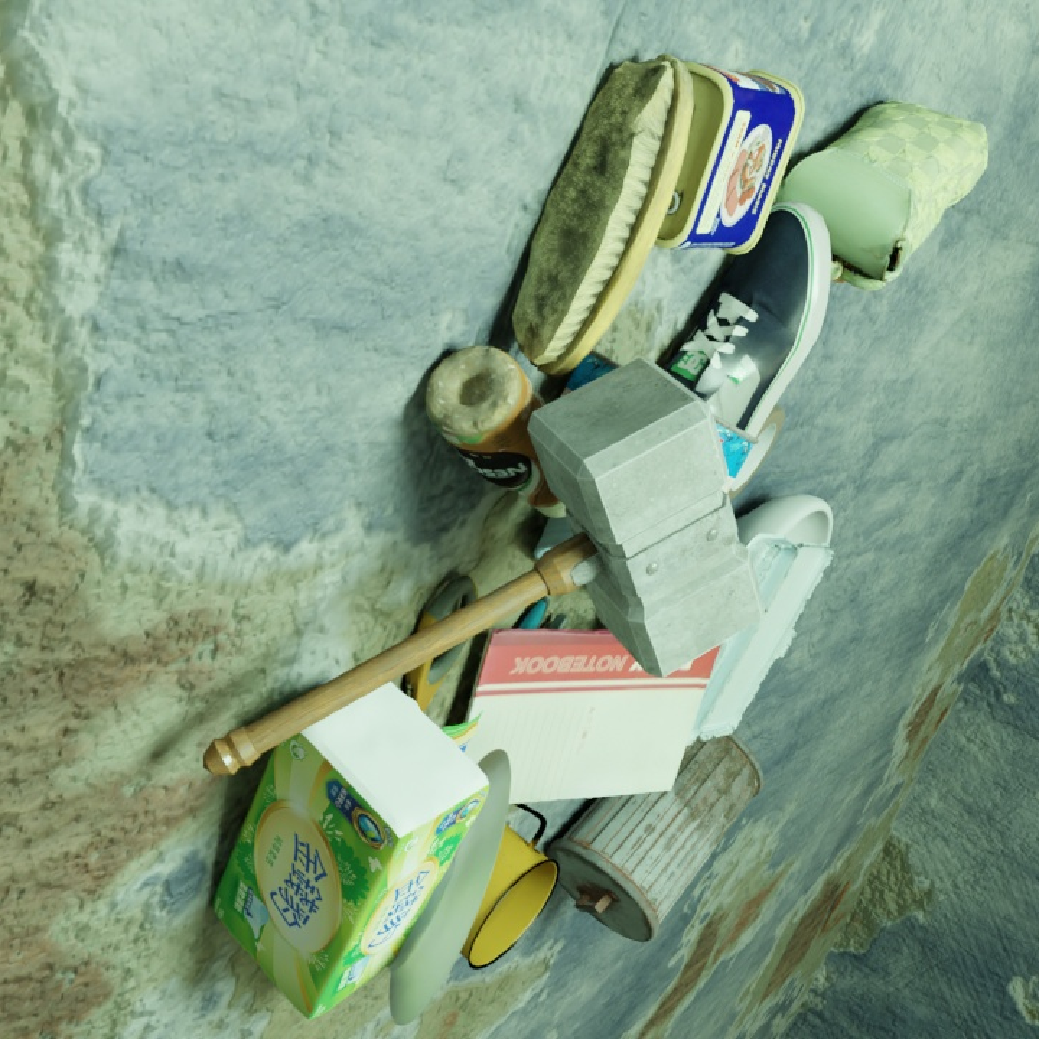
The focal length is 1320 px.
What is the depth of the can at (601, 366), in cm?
86.8
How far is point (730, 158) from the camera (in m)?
0.810
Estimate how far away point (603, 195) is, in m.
0.744
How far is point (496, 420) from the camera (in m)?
0.782
